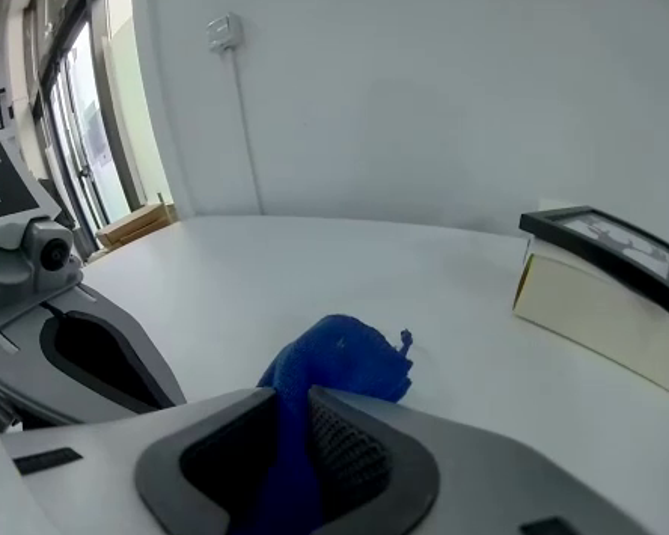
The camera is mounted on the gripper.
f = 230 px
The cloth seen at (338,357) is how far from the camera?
11.8 centimeters
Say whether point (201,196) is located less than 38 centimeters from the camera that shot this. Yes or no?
No
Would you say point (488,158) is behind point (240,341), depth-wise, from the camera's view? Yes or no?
Yes
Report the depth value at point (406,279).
25.1 centimeters
